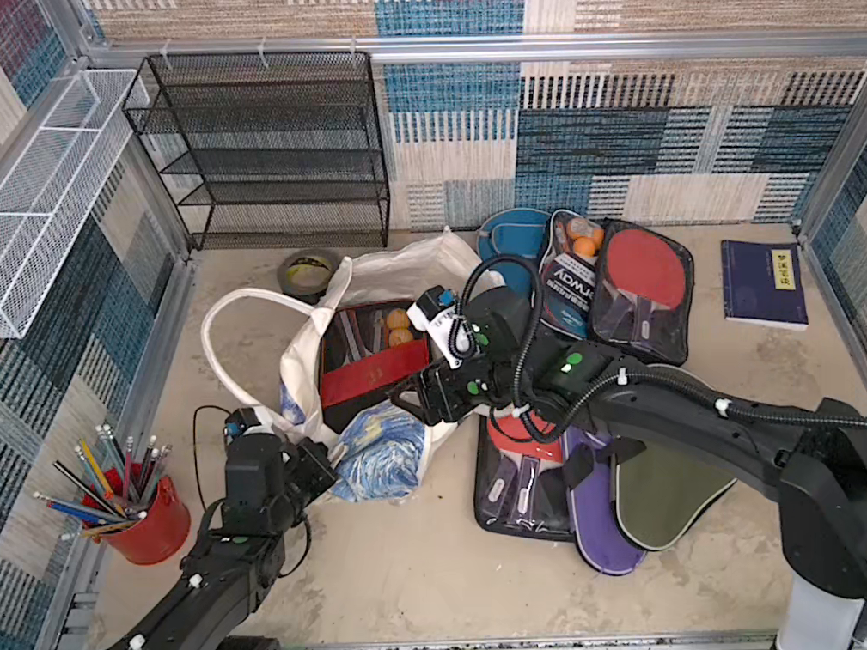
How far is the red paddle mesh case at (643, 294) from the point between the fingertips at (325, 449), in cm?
55.6
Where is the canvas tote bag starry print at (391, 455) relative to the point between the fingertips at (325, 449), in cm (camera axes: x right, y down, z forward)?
9.9, -0.6, -5.9
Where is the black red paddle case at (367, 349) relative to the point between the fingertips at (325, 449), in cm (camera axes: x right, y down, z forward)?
3.8, -13.0, 12.6
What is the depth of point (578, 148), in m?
1.133
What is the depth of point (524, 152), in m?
1.137
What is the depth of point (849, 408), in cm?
49.6
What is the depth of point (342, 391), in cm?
98.5
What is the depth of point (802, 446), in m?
0.498
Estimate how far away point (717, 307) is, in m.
1.122
